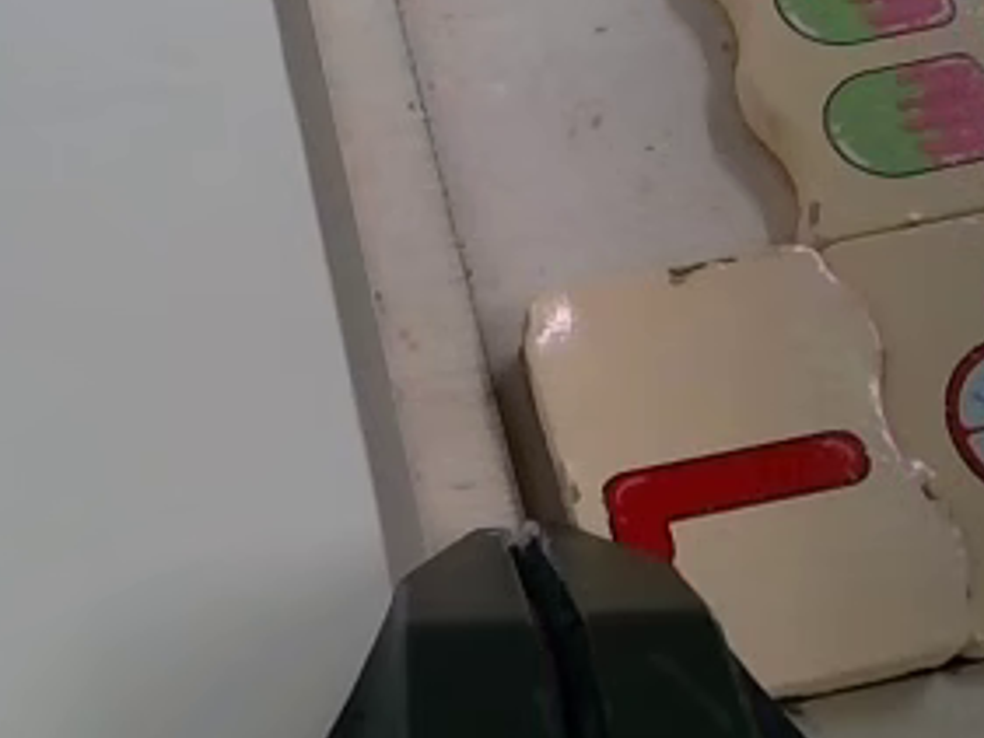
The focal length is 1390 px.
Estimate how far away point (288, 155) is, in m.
0.129
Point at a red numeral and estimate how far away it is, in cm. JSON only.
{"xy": [737, 480], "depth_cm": 10.8}
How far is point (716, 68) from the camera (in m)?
0.124
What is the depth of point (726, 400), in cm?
11.1
